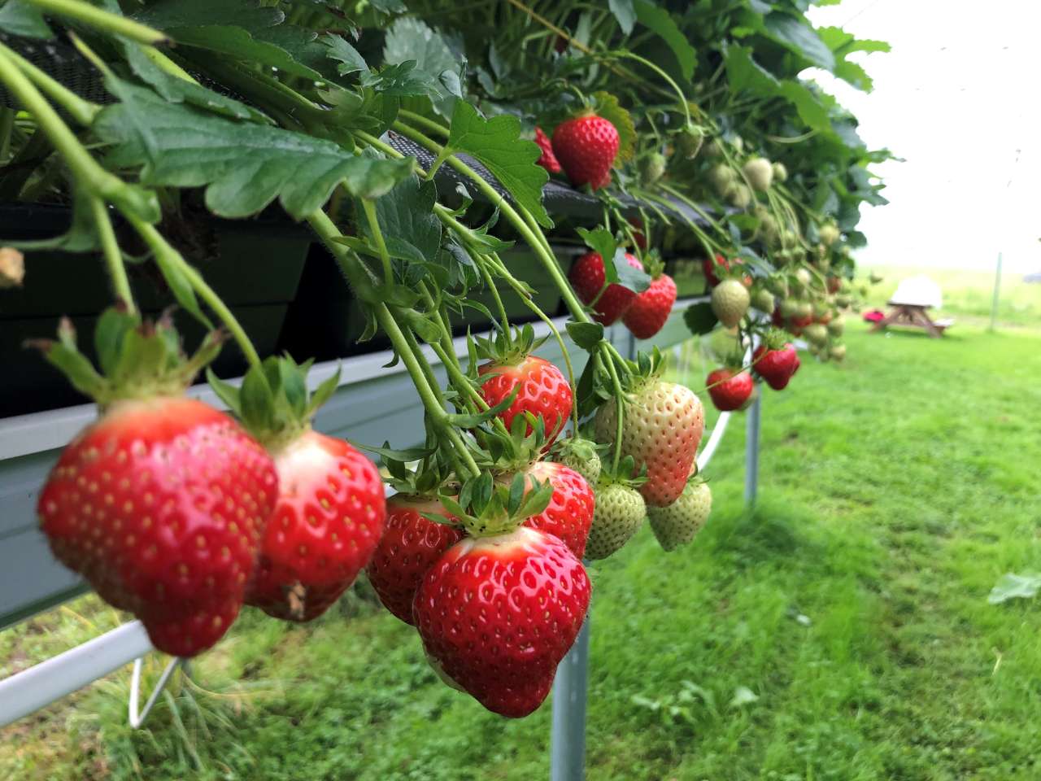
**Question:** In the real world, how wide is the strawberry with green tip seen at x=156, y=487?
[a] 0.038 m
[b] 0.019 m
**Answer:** a

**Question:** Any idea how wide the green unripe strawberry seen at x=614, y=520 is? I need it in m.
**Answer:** 0.015 m

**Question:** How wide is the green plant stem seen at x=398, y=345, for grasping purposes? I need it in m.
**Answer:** 0.003 m

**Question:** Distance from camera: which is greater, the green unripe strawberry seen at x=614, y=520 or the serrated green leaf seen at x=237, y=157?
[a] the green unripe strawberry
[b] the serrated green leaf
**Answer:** a

